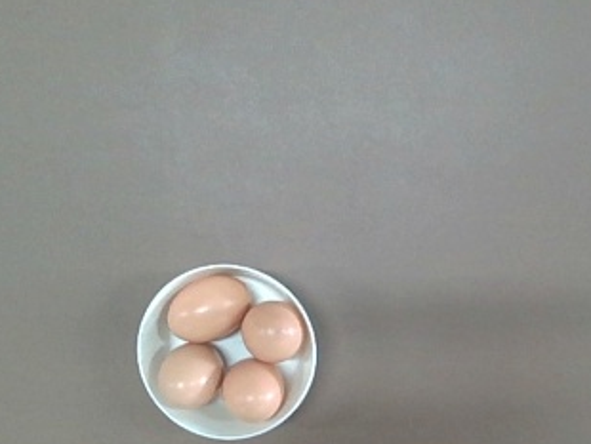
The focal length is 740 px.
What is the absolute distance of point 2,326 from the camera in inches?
21.42

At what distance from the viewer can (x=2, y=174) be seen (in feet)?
1.77

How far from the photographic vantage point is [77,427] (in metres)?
0.54

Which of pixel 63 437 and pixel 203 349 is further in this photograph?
pixel 63 437

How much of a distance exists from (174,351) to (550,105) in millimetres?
307

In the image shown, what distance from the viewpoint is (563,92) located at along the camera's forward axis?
19.90 inches

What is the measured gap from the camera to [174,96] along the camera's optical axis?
527 mm

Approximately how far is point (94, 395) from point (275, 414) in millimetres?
142

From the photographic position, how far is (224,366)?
507mm

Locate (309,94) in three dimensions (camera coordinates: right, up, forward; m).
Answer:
(0.011, 0.086, 0.519)

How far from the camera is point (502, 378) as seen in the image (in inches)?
20.32

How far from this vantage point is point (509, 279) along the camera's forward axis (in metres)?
0.51

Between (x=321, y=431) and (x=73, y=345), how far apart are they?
0.19 m

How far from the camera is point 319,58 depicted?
1.700 feet

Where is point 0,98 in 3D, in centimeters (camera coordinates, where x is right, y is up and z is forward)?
(-20.1, 8.3, 53.7)

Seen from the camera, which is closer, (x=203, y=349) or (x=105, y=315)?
(x=203, y=349)

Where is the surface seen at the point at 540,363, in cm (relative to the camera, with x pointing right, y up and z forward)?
(17.7, -10.2, 51.3)

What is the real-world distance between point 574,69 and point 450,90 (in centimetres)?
8.6

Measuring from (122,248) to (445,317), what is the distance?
0.766 ft

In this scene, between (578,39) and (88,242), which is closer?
(578,39)

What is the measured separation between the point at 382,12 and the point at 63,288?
294 mm
